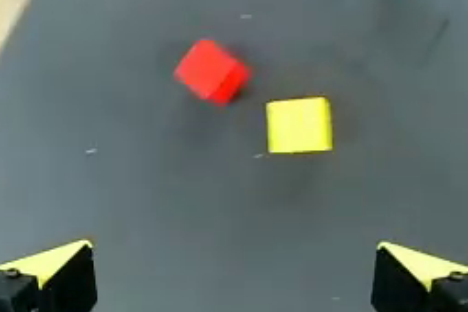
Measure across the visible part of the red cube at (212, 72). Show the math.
True span ≈ 3.4 cm
Edges: (196, 94), (229, 52)
Span in the image = √((229 - 196)² + (94 - 52)²) = 53 px
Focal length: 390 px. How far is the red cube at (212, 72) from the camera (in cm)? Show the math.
Distance from the camera = focal length · true span / span in the image = 390 · 3.4 / 53 = 25.0 cm
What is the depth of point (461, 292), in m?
0.06
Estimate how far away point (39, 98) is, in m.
0.33
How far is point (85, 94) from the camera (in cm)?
31.2
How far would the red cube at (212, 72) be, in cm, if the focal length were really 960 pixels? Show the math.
Distance from the camera = focal length · true span / span in the image = 960 · 3.4 / 53 = 61.6 cm
